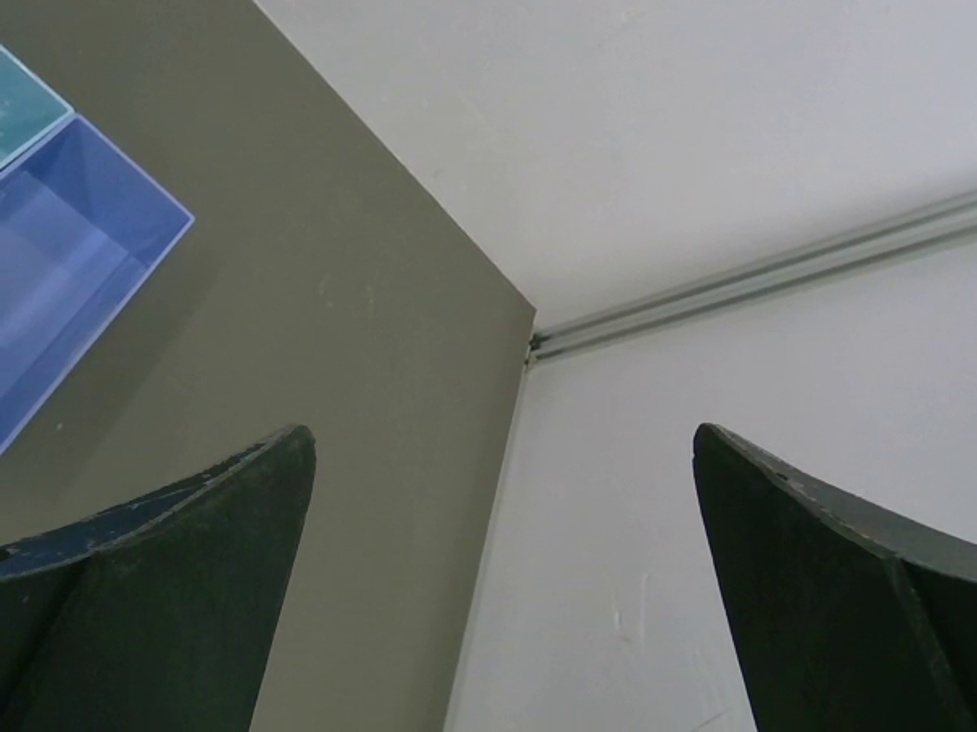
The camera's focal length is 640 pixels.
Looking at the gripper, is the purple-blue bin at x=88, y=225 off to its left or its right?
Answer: Left.
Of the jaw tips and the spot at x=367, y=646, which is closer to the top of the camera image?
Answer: The jaw tips.
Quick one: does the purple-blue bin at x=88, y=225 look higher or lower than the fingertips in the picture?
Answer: Higher.
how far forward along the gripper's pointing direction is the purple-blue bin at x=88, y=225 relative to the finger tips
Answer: 8.5 in.
